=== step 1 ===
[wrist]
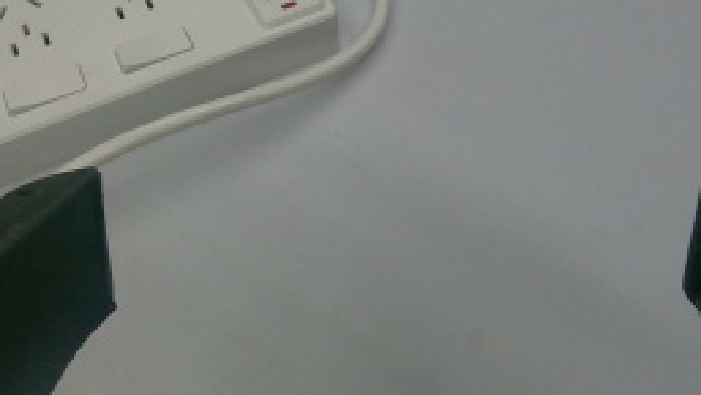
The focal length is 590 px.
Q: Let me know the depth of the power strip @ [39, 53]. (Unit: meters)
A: 0.231 m
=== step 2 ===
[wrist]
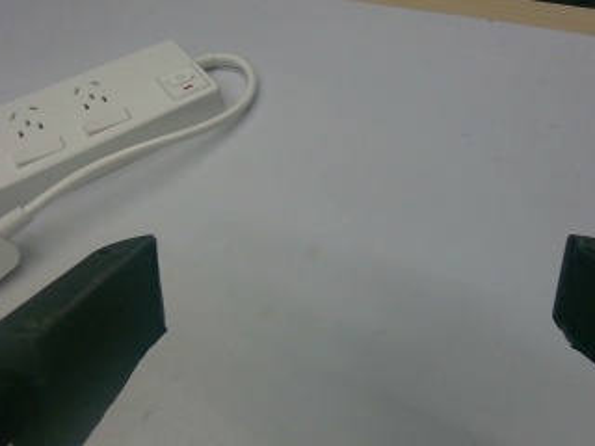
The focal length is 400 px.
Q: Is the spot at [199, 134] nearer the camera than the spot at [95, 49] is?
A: yes
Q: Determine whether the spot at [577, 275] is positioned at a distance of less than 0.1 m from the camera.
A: yes
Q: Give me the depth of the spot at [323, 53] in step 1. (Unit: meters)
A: 0.257 m
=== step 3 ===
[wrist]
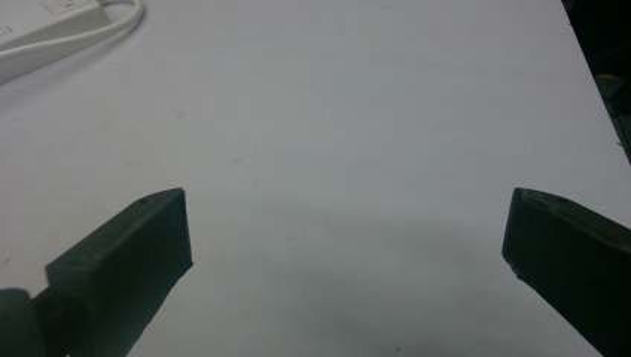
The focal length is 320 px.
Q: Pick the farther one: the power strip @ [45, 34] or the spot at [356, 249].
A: the power strip @ [45, 34]
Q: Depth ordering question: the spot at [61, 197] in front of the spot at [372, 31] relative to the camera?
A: yes
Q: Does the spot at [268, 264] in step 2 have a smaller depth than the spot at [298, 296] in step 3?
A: no
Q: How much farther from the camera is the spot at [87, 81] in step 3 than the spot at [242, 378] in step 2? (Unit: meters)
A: 0.048 m
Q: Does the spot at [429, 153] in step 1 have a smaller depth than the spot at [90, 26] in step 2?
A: yes
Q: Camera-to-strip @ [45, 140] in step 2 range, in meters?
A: 0.267 m
